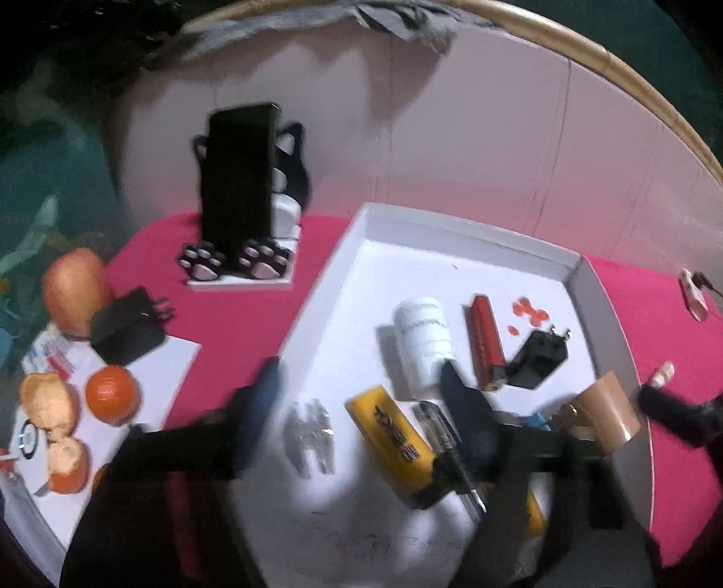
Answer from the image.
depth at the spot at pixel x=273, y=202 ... 22.9cm.
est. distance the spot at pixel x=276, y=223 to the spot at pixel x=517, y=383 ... 25.3cm.
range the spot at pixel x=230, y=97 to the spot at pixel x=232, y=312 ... 23.6cm.
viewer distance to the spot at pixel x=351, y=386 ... 17.4cm.
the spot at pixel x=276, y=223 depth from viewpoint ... 26.1cm.
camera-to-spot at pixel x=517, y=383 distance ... 16.7cm.
